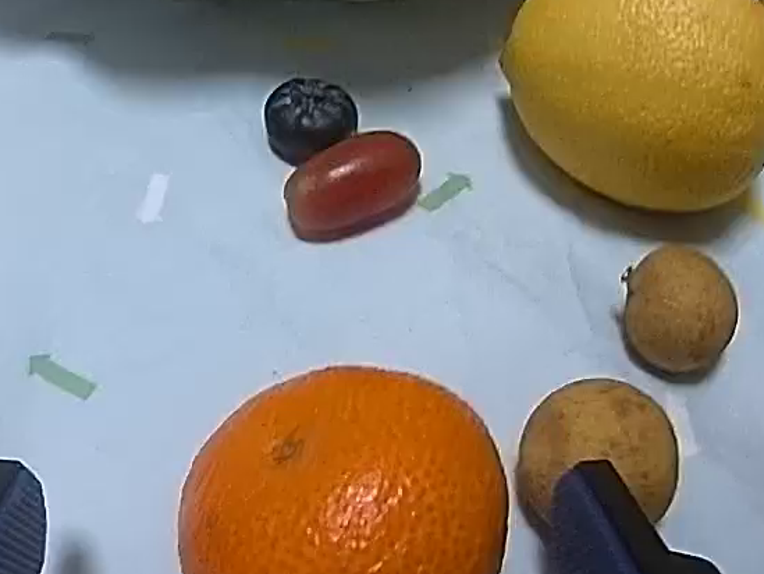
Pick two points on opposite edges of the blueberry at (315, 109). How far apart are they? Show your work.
Real span ≈ 2.0 cm
Edges: (267, 135), (346, 93)
Apparent span = sqrt((346 - 267)^2 + (135 - 93)^2) = 89 px
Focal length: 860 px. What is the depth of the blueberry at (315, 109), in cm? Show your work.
Depth = focal length * real span / apparent span = 860 * 2.0 / 89 = 19.3 cm
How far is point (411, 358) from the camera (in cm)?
15.8
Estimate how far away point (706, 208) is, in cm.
17.3
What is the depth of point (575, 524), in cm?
10.4
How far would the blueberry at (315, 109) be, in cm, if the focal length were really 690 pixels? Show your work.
Depth = focal length * real span / apparent span = 690 * 2.0 / 89 = 15.5 cm
